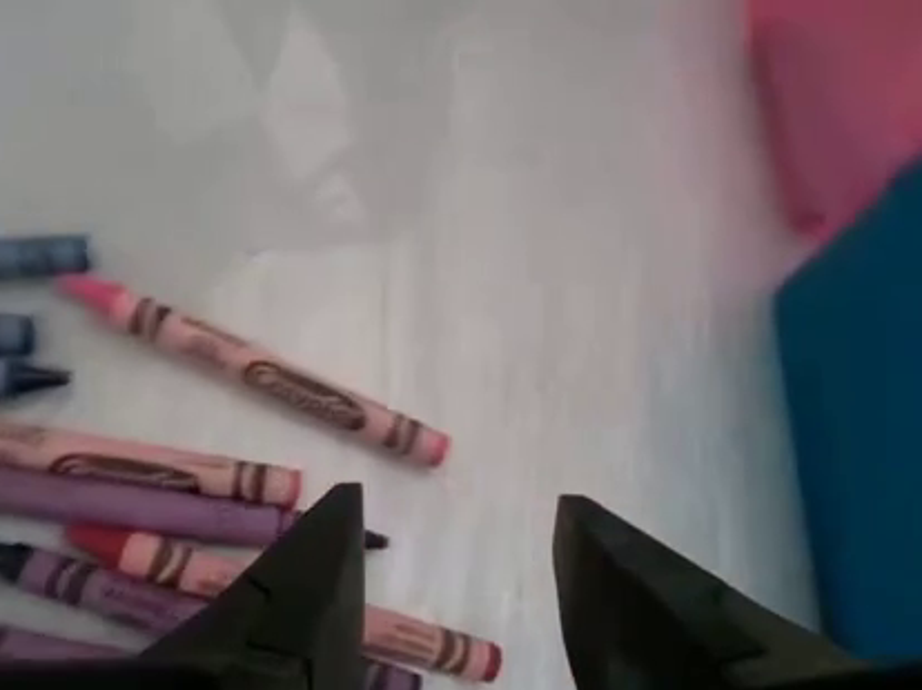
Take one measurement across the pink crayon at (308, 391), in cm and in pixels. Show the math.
Real size ≈ 9.6 cm
Edge pixels: (57, 278), (445, 453)
Apparent size = sqrt((445 - 57)^2 + (453 - 278)^2) = 426 px
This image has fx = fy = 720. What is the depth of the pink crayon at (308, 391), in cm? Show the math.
Depth = focal length * real size / apparent size = 720 * 9.6 / 426 = 16.2 cm
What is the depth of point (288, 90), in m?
0.199
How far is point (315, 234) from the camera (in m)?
0.187
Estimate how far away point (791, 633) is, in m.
0.065
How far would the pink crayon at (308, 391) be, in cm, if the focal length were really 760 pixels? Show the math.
Depth = focal length * real size / apparent size = 760 * 9.6 / 426 = 17.1 cm
